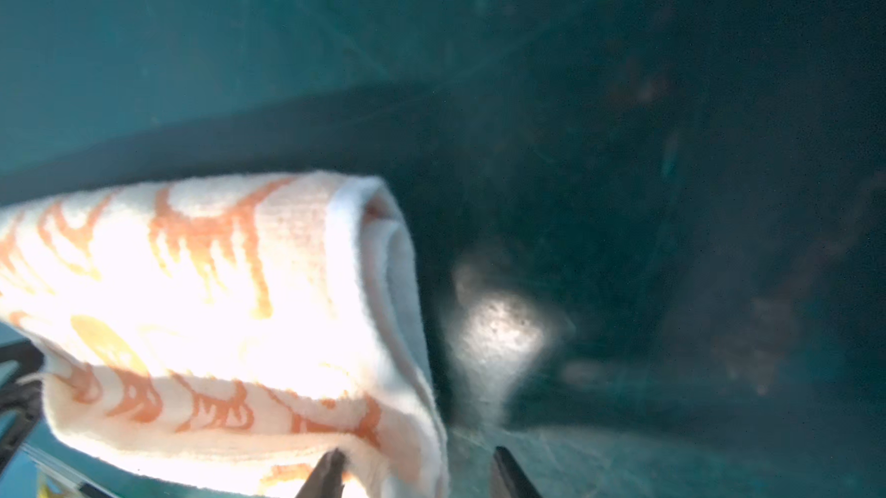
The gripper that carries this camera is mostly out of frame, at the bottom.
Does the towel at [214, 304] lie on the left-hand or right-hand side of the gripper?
left
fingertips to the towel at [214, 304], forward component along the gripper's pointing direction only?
0.016 m
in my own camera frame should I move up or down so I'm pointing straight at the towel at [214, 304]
up
